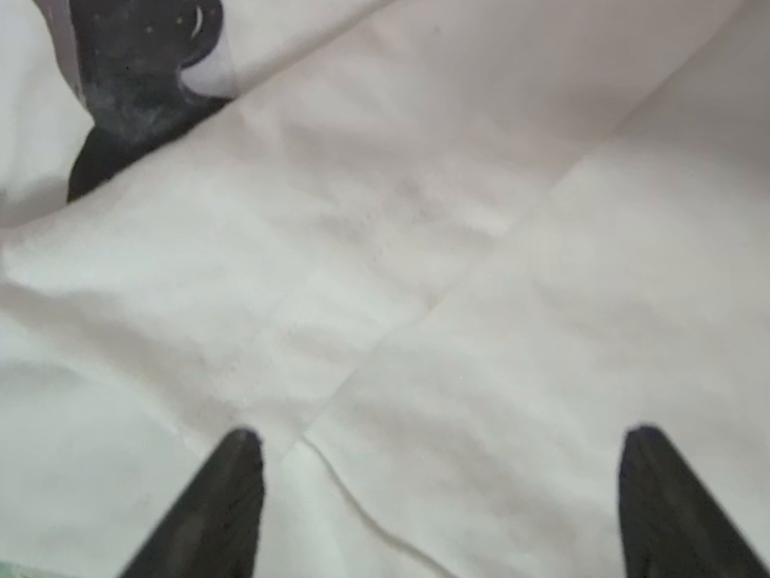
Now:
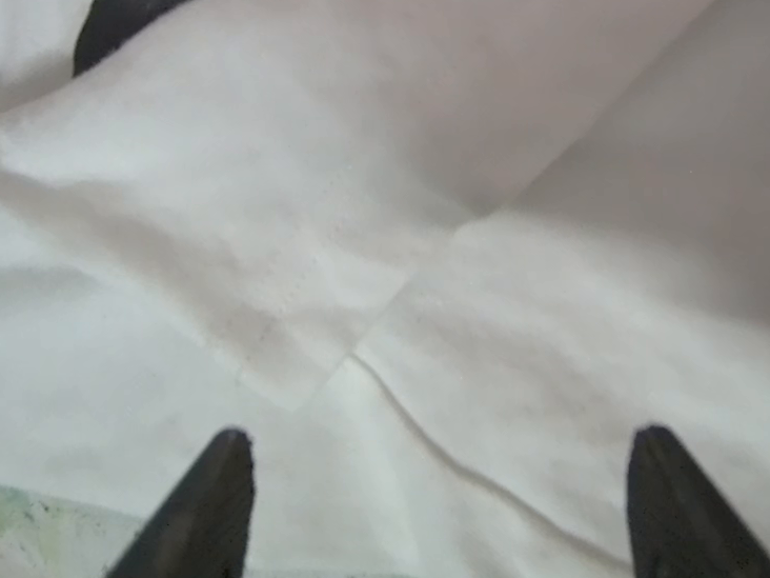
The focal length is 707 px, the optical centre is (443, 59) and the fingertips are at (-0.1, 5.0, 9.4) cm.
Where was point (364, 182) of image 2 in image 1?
[311, 295]
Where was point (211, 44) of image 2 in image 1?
[188, 181]
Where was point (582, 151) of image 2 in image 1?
[484, 275]
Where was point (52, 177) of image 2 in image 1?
[49, 288]
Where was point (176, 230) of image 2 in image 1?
[154, 333]
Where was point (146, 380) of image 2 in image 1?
[124, 464]
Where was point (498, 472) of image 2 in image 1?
[420, 540]
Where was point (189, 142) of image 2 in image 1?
[168, 260]
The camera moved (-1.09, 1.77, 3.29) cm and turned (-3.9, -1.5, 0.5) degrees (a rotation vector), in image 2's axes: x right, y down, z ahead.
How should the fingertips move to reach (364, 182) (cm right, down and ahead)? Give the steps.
Same point in image 1: (311, 295)
Lens distortion: small, but non-square pixels can throw off triangulation
Estimated depth ≈ 13.7 cm
Right of the camera ≈ -1.5 cm
Down from the camera ≈ 2.2 cm
From the fingertips = (right, down, depth) - fingertips = (-1.5, 2.2, 13.7) - (-0.1, 5.0, 9.4) = (-1.4, -2.8, 4.3) cm
Would closing now pinch that exact spot? no
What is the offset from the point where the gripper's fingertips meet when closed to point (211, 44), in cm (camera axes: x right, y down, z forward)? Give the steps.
Same point in image 1: (188, 181)
Lens distortion: small, but non-square pixels can throw off triangulation
Estimated depth ≈ 13.5 cm
Right of the camera = (x - centre x) · depth / focal length = (211 - 443) · 13.5 / 707 = -4.4 cm
Down from the camera = (y - centre y) · depth / focal length = (44 - 59) · 13.5 / 707 = -0.3 cm
From the fingertips = (right, down, depth) - fingertips = (-4.4, -0.3, 13.5) - (-0.1, 5.0, 9.4) = (-4.3, -5.3, 4.1) cm
Would closing now pinch that exact spot? no
